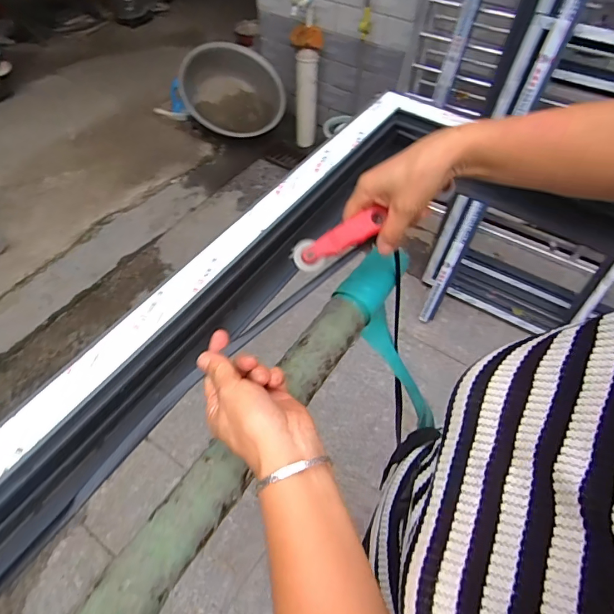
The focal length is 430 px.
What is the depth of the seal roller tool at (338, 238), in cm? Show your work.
Edges: (293, 262), (385, 216)
Real size across the line of sight ≈ 10.9 cm
Size in pixels = √((385 − 293)² + (262 − 216)²) = 103 px
Distance = focal length × real size / size in pixels = 430 × 10.9 / 103 = 45.5 cm
